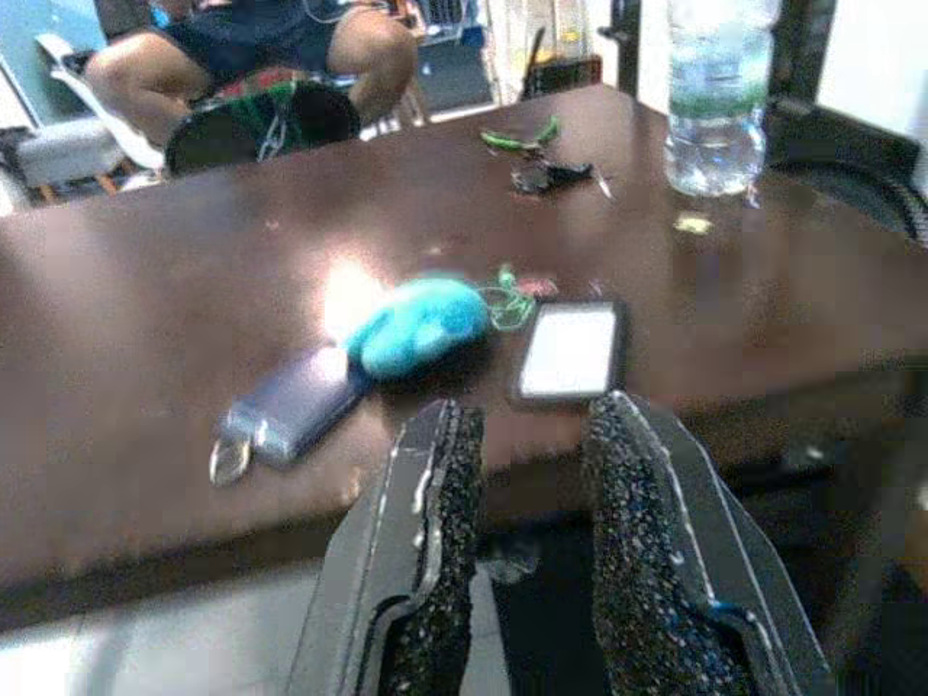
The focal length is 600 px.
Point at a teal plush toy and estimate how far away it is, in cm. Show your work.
Position in the image: (429, 315)
Opposite edges: (352, 359), (476, 291)
Size in pixels = √((476 − 352)² + (359 − 291)²) = 141 px
Actual size ≈ 8.7 cm
Depth = focal length × actual size ÷ size in pixels = 600 × 8.7 ÷ 141 = 37.0 cm
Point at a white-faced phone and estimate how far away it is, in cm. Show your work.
Position in the image: (572, 363)
Opposite edges: (525, 351), (622, 351)
Size in pixels = 622 − 525 = 97 px
Actual size ≈ 5.7 cm
Depth = focal length × actual size ÷ size in pixels = 600 × 5.7 ÷ 97 = 35.3 cm
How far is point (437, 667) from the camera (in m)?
0.07
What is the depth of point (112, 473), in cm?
34.2
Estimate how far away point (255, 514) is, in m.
0.30
